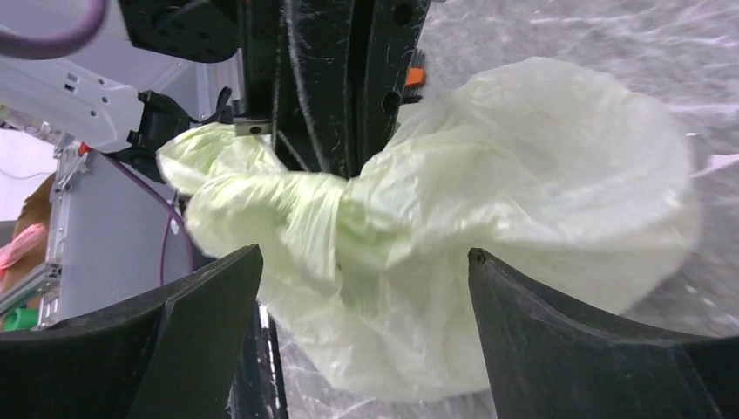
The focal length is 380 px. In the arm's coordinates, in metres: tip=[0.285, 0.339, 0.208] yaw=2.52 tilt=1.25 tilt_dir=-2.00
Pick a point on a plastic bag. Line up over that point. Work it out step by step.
Plastic bag: at (373, 292)
Going straight down, the gripper lands at: (490, 298)
Error right in the picture: about -0.007 m
Error up in the picture: about -0.012 m
Picture right, in the arm's axes = (cos(yaw), sin(yaw)) = (cos(2.52), sin(2.52)) = (-0.813, 0.582)
Picture up, in the arm's axes = (-sin(yaw), cos(yaw)) = (-0.582, -0.813)
Move = error right * picture right + error up * picture up = -0.007 * (-0.813, 0.582) + (-0.012) * (-0.582, -0.813) = (0.013, 0.006) m
Target = tip + move = (0.285, 0.339) + (0.013, 0.006) = (0.298, 0.345) m
Length of the move = sqrt(0.013^2 + 0.006^2) = 0.014 m
Already lined up (within 0.02 m)? 0.014 < 0.02, so yes
